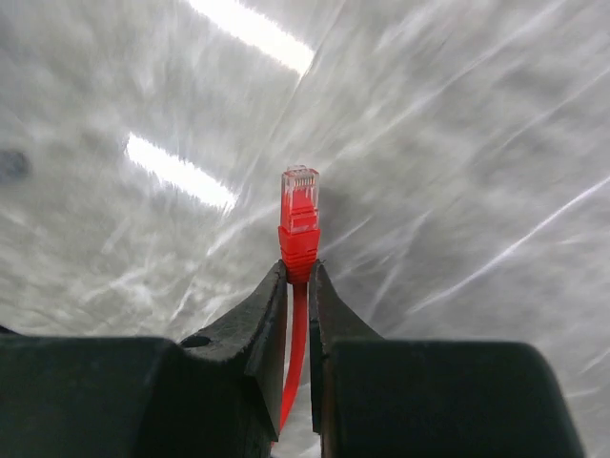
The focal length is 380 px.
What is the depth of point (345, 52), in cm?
15.1
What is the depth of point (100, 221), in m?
0.166
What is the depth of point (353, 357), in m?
0.034
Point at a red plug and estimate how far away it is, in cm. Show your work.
Pixel: (299, 226)
Opposite edges: (280, 225), (318, 225)
Apparent span = 318 - 280 = 38 px
True span ≈ 1.4 cm
Depth = focal length × true span / apparent span = 380 × 1.4 / 38 = 14.0 cm
